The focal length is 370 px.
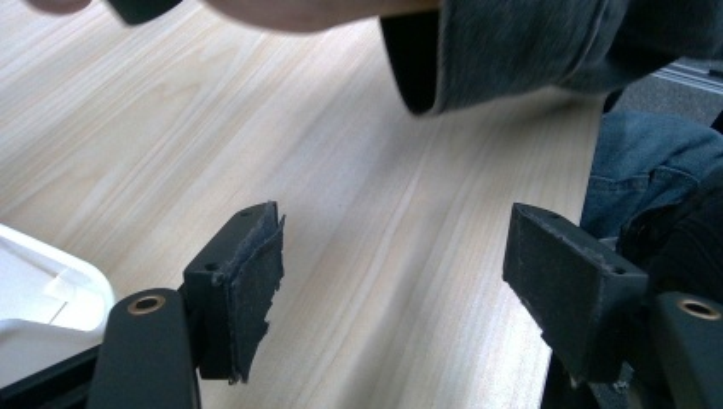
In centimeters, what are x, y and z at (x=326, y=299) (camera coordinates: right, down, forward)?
(-1.6, 4.3, 16.9)

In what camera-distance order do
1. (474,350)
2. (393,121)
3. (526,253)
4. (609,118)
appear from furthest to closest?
(609,118), (393,121), (474,350), (526,253)

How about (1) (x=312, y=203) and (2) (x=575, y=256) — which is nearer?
(2) (x=575, y=256)

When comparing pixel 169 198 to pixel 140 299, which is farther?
pixel 169 198

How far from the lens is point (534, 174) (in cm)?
20.1

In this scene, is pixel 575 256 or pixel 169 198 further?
pixel 169 198

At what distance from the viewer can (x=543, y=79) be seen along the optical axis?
0.497ft

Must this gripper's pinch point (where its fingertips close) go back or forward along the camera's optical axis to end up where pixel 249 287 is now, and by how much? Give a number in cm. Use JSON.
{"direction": "back", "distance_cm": 3.4}

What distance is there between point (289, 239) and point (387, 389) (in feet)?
0.27

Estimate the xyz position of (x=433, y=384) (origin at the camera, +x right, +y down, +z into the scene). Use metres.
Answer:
(0.030, 0.073, 0.151)

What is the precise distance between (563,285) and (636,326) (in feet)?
0.05

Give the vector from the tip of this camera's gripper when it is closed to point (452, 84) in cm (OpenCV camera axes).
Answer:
(2.5, -5.4, 2.8)

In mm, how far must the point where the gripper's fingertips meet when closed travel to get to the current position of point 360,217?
76

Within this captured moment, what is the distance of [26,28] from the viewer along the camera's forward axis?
272 millimetres

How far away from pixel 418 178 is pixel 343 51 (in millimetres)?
113

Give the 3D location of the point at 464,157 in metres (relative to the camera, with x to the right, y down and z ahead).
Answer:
(0.058, -0.026, 0.207)

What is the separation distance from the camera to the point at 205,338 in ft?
0.23

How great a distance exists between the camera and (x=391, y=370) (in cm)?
15.3

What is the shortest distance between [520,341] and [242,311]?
0.13m

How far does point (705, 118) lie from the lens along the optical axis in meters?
1.08

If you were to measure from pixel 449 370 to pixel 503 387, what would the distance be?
0.89 inches

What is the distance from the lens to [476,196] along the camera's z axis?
7.67 inches

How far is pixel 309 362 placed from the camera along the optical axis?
0.15m

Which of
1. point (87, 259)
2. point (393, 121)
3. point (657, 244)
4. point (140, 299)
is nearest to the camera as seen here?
point (140, 299)

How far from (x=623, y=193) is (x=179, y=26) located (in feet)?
1.16

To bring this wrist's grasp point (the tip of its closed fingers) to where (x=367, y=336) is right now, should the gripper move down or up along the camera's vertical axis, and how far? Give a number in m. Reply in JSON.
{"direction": "down", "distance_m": 0.050}

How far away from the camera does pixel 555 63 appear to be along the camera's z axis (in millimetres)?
145
